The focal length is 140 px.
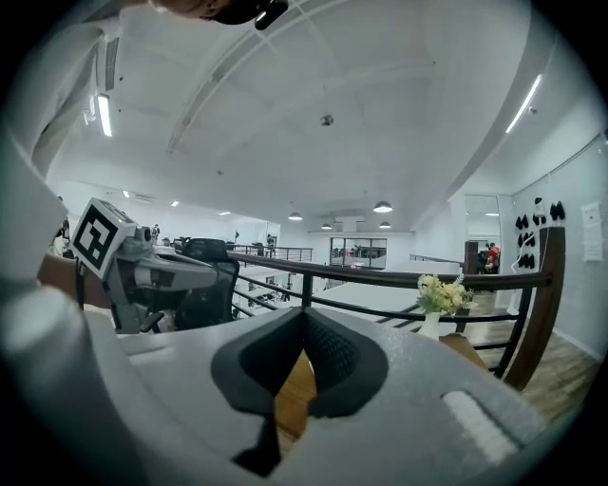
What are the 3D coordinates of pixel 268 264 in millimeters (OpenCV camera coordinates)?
(-286, 202, 1113)

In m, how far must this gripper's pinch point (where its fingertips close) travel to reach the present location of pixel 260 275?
5.677

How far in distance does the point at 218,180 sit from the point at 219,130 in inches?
59.64

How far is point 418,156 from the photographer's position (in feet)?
8.202

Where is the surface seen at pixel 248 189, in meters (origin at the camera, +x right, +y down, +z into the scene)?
(-1.763, -1.578, 4.228)

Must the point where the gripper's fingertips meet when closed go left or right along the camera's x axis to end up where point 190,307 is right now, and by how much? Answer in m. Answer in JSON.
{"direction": "left", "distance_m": 0.812}

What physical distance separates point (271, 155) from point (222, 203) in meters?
2.311

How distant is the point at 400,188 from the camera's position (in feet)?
12.329

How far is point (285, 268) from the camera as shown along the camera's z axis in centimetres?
102.2

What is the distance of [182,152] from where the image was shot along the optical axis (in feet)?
8.928

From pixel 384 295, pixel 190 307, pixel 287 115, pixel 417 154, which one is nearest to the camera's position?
pixel 190 307

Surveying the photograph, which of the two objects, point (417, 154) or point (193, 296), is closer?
point (193, 296)

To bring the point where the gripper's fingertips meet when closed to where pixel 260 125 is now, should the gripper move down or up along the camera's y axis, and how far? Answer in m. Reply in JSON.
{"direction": "up", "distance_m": 2.345}

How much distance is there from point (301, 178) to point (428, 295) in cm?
423.5

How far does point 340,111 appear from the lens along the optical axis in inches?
78.86

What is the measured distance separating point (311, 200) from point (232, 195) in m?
2.769

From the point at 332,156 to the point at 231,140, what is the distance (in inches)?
93.63

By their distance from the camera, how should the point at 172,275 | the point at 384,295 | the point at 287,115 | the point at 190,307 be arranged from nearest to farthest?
the point at 172,275 → the point at 190,307 → the point at 384,295 → the point at 287,115

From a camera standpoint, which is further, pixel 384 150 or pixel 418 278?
pixel 384 150

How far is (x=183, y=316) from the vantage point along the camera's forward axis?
0.779 m

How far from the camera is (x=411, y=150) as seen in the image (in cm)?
243.0

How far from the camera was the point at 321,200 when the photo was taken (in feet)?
17.094

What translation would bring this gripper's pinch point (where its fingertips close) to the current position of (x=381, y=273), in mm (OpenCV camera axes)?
(418, 132, 591)

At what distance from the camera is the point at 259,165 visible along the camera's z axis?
3.548 m

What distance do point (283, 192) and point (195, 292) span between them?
449.8 centimetres

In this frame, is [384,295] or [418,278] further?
[384,295]

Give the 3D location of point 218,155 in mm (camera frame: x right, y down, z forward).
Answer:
(-2221, -2169, 3057)
